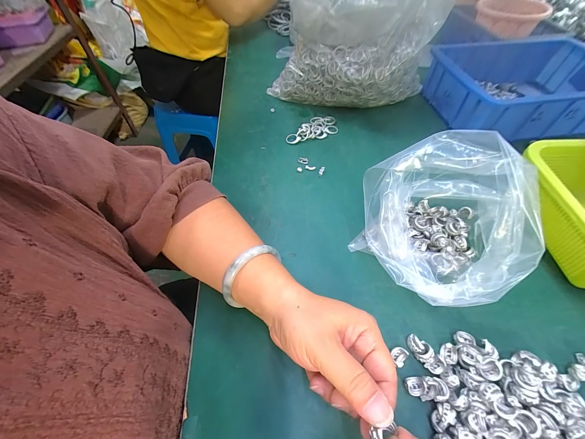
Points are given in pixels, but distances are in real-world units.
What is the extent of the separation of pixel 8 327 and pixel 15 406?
0.039 m

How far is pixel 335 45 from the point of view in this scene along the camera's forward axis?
39.0 cm

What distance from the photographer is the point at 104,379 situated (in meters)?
0.153

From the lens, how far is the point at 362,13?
354mm

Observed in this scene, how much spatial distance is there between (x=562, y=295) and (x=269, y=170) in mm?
392

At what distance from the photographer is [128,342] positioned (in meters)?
0.174

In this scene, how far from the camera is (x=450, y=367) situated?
0.229 m

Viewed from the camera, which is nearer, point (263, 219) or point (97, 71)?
point (263, 219)

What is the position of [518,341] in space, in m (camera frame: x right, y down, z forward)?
(0.227, 0.122, 0.247)

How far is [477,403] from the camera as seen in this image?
0.206 m

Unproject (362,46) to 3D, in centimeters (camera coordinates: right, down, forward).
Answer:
(11.0, -27.2, 38.8)

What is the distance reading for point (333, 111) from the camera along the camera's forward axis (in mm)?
482

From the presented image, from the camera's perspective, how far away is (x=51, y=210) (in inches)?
6.27

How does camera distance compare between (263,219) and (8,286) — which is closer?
(8,286)

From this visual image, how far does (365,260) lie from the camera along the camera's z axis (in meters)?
0.299

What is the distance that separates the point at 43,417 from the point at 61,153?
0.517 ft

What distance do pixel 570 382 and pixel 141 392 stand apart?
0.359 meters

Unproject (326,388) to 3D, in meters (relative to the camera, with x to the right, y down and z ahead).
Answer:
(0.025, 0.126, 0.183)

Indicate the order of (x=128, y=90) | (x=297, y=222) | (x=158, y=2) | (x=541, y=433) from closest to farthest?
(x=541, y=433)
(x=297, y=222)
(x=158, y=2)
(x=128, y=90)

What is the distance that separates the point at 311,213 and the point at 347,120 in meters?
0.243

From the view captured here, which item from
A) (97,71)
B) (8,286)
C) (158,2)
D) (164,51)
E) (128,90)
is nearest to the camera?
(8,286)

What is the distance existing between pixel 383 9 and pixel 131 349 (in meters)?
0.485

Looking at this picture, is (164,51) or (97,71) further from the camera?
(97,71)
